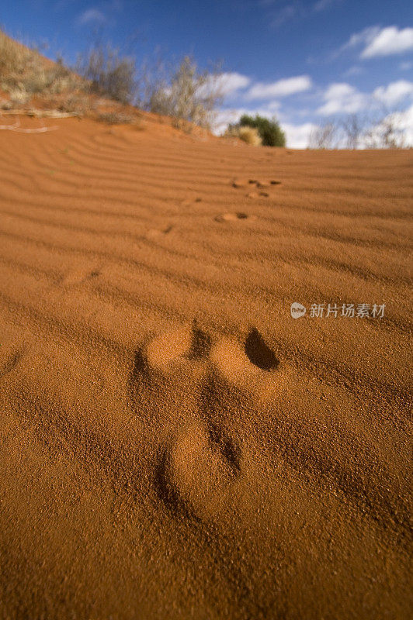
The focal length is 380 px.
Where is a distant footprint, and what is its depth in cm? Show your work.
Location: (255, 183)
Edge pixels: (232, 183), (280, 183)
Apparent size = 280 - 232 = 48 px
Physical size ~ 9.0 cm
Depth = focal length * physical size / apparent size = 380 * 9.0 / 48 = 71.2 cm
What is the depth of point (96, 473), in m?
0.289
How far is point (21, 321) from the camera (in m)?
0.434
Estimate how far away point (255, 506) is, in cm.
26.3
